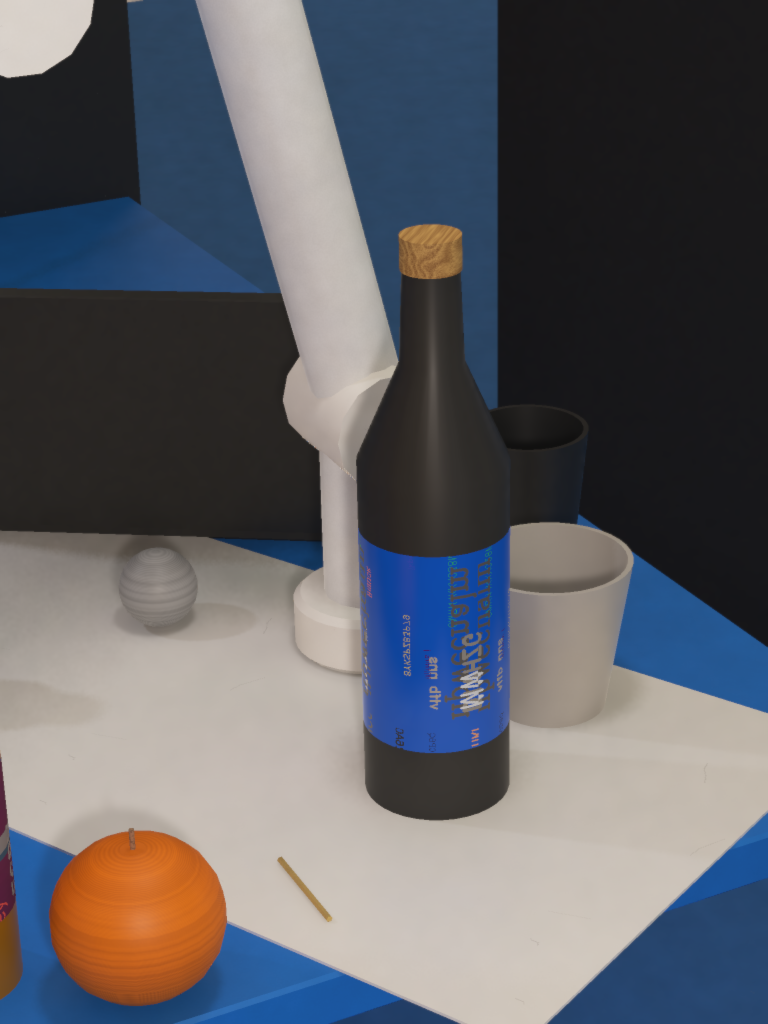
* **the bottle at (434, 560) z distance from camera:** 1.11 meters
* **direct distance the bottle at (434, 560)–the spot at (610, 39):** 1.65 meters
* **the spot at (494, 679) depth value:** 1.16 meters
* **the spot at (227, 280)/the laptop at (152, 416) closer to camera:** the laptop at (152, 416)
